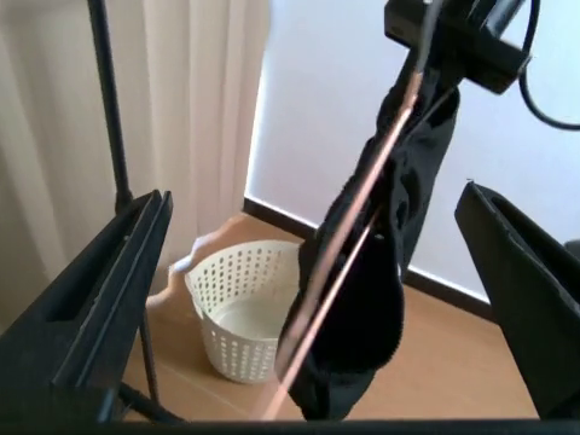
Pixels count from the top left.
What's the depth of the point at (445,328) in this frame? In centimeters, please. Roughly is fine. Return JSON.

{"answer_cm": 160}

Measured from the camera, is the point at (278,144) farther than the point at (152,179)? Return JSON.

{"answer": true}

Guess how far the point at (1,48) is from the lens. In centimeters, please. Roughly is fine. Return JSON.

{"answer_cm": 62}

Which has the lower depth value, the point at (357,39) or the point at (166,81)? Return JSON.

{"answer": "point at (166,81)"}

depth of the point at (81,155)
In centimeters, please. Roughly is fine. Return JSON.

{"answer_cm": 86}

Report the point-to-point distance between the point at (357,39) and the point at (166,81). In centimeters, please. Roughly is fine. Return JSON.

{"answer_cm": 64}

